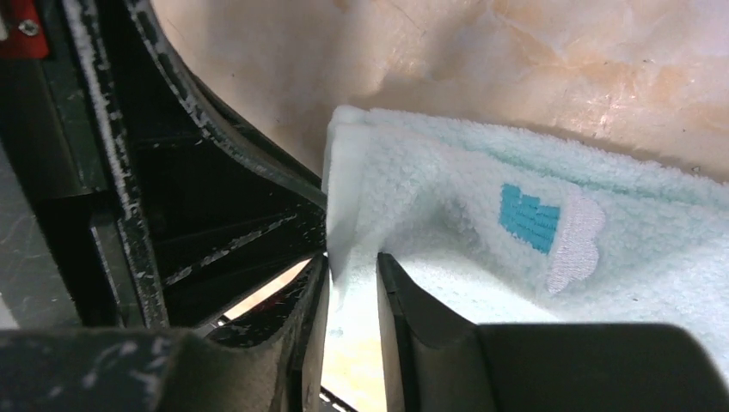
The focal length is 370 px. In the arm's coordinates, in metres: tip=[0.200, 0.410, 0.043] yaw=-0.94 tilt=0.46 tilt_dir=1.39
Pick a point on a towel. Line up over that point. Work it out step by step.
Towel: pixel (542, 229)
Where the gripper would land: (354, 259)
Offset right in the image ≈ 0.063 m
Offset up in the image ≈ 0.029 m
Image right, in the arm's axes = (cos(yaw), sin(yaw)) = (cos(-0.94), sin(-0.94)) = (0.590, -0.808)
Image up, in the arm's axes = (-sin(yaw), cos(yaw)) = (0.808, 0.590)
Move = offset right · image right + offset up · image up = 0.063 · (0.590, -0.808) + 0.029 · (0.808, 0.590) = (0.061, -0.034) m
Goal = tip + move = (0.200, 0.410) + (0.061, -0.034) = (0.261, 0.376) m
Distance to move = √(0.061² + (-0.034)²) = 0.070 m
Already lined up (within 0.02 m)? 0.070 ≥ 0.02, so no
